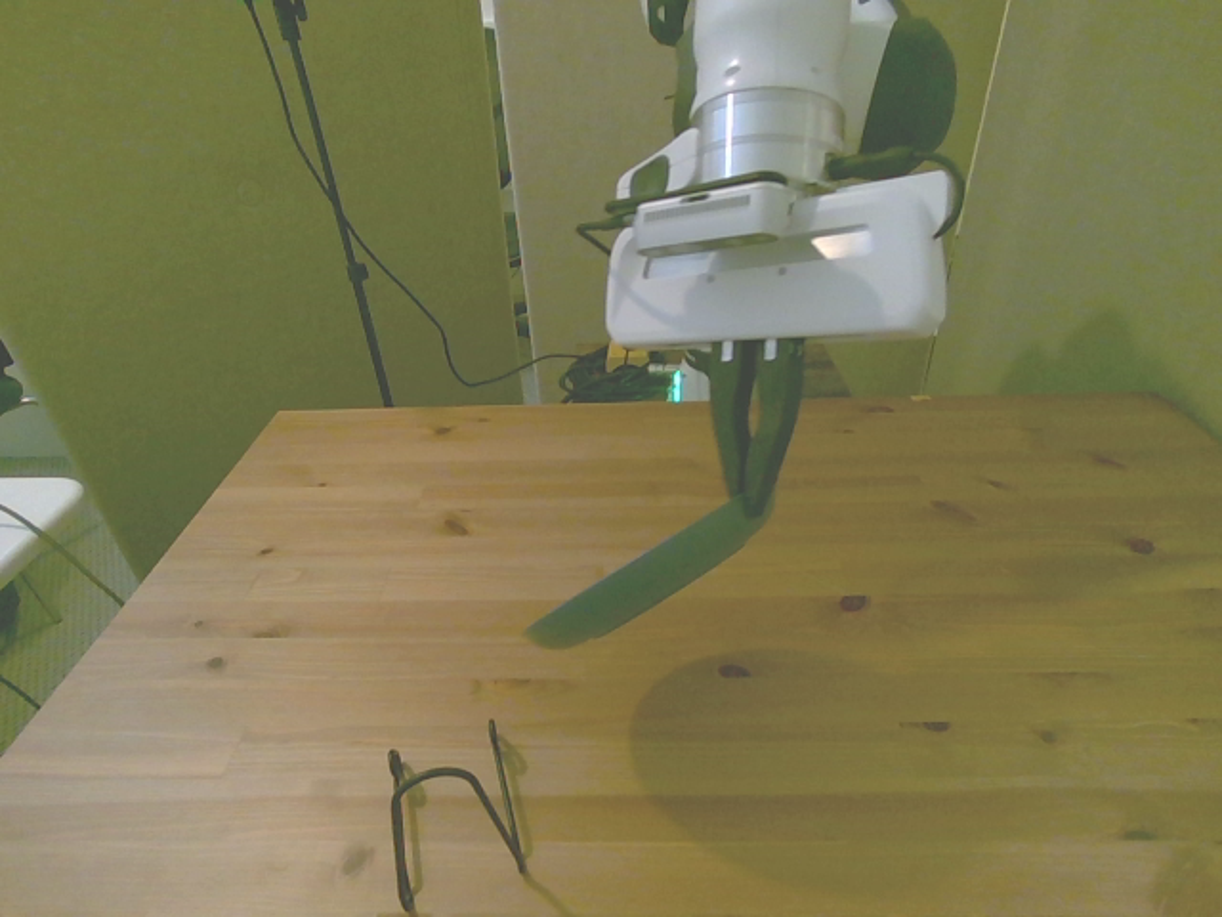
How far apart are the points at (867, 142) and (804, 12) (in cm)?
11.7
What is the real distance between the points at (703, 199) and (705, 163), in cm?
2.4
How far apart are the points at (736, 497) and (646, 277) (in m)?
0.146
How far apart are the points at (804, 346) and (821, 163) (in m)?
0.097
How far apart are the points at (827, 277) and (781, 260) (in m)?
0.029
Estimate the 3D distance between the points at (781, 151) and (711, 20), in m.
0.088
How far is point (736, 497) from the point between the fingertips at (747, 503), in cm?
1.1
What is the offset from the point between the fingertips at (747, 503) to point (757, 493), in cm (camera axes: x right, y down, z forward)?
0.3, -0.6, -1.3
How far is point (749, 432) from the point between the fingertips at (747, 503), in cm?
4.3
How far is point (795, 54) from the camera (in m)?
0.385
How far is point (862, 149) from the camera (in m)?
0.481
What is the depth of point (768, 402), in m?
0.413
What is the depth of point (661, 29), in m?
0.802
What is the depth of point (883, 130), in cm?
46.9
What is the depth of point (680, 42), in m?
0.464
